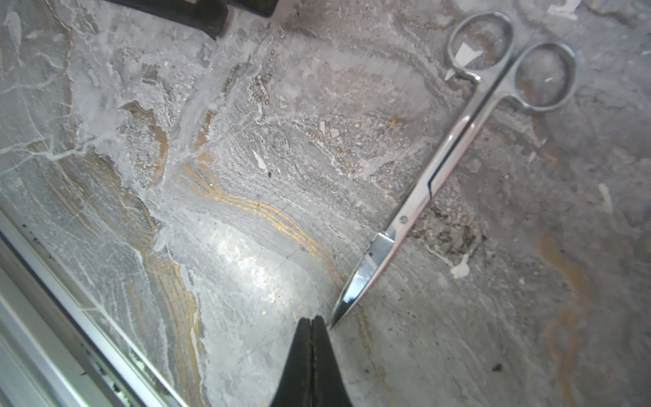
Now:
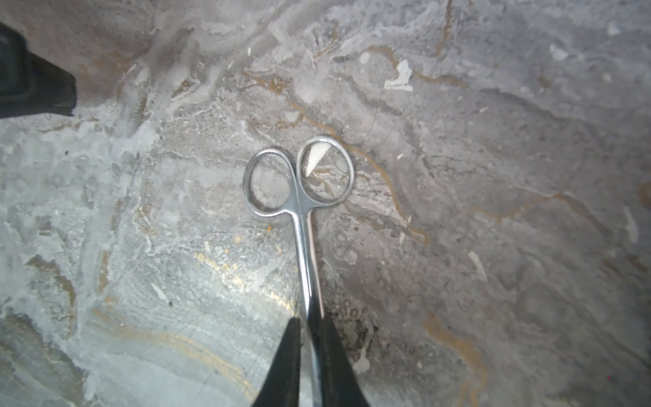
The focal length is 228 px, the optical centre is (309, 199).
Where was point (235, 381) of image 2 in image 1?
[321, 261]
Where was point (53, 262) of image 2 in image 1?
[151, 110]
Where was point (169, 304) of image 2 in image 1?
[267, 174]
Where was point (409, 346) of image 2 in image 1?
[515, 260]
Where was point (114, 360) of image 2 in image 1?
[194, 218]
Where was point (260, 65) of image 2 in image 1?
out of view
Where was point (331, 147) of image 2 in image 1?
[477, 56]
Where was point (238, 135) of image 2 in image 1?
[382, 27]
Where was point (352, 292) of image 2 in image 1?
[467, 199]
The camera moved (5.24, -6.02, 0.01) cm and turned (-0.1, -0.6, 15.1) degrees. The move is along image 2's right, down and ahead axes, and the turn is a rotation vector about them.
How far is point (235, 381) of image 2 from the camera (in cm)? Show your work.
In image 1: (321, 261)
Lens distortion: small, but non-square pixels can throw off triangulation
Depth by eye ~ 11.6 cm
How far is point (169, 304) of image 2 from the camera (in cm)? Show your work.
In image 1: (267, 174)
Lens distortion: small
With the camera's turn undone = (267, 174) rotated by (0.1, 0.6, -15.1) degrees = (264, 185)
Shift in y = 185 - 304 = -119 px
Pixels from centre = 185 - 199 = -14 px
Depth = (focal length * move down - pixels from centre * move ahead) / shift = (228 * (-6.02) - (-14) * 0.01) / (-119) = (-1372.56 - (-0.14)) / (-119) = -1372.42 / (-119) = 11.5 cm
